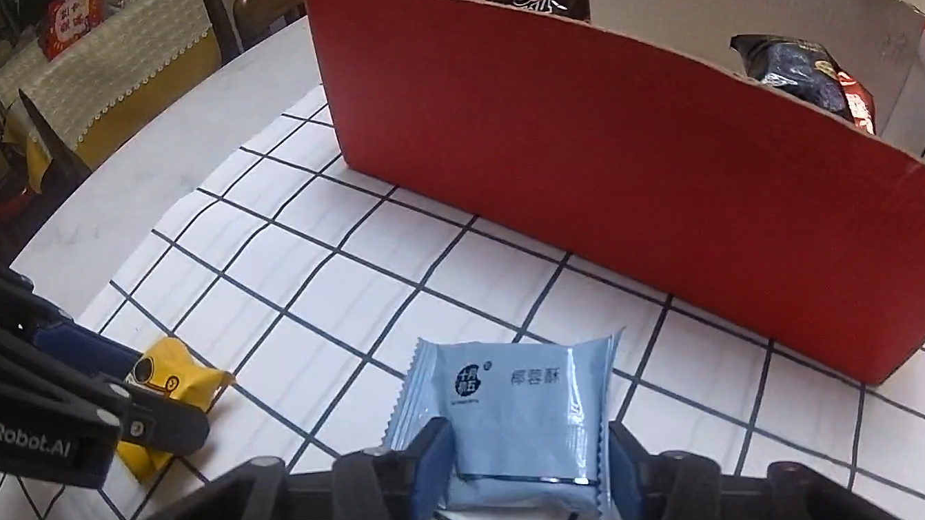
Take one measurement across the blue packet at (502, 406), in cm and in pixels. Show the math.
Physical span ≈ 4.7 cm
Edge pixels: (502, 342), (502, 507)
Span in the image = 507 - 342 = 165 px
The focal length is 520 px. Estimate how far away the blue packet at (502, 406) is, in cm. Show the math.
Depth = focal length × physical span / span in the image = 520 × 4.7 / 165 = 14.8 cm
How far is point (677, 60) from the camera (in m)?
0.12
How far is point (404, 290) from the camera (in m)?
0.21
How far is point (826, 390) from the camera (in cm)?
18.1
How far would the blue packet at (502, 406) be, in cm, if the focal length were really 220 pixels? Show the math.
Depth = focal length × physical span / span in the image = 220 × 4.7 / 165 = 6.3 cm
